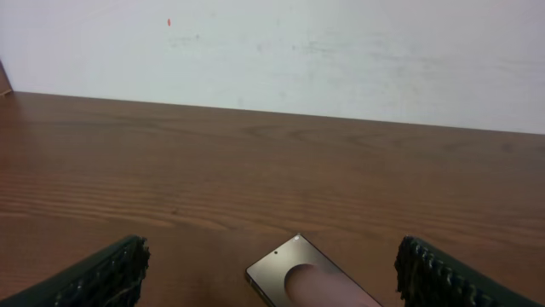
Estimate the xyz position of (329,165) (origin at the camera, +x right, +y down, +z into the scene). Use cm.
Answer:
(9.0, 1.8, 45.3)

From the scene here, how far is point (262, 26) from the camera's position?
0.534 m

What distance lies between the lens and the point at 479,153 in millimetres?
526

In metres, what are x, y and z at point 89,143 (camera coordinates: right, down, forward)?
(-0.305, -0.017, 0.451)

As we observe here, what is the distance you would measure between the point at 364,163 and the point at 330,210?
0.464 feet

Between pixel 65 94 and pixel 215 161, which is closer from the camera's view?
pixel 215 161

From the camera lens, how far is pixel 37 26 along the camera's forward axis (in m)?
0.530

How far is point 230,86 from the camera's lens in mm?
596

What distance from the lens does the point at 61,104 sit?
0.567 meters

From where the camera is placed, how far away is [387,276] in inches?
11.11

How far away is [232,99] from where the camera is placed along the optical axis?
0.611 m

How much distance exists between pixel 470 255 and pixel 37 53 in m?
0.814

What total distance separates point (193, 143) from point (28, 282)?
0.912ft

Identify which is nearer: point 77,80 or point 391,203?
point 391,203

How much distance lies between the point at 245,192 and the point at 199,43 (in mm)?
339

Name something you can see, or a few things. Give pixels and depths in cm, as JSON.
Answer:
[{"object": "pale wall", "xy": [281, 51], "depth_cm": 55.8}]

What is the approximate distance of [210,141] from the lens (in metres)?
0.487

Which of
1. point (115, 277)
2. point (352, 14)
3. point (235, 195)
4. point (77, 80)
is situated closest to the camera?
point (115, 277)
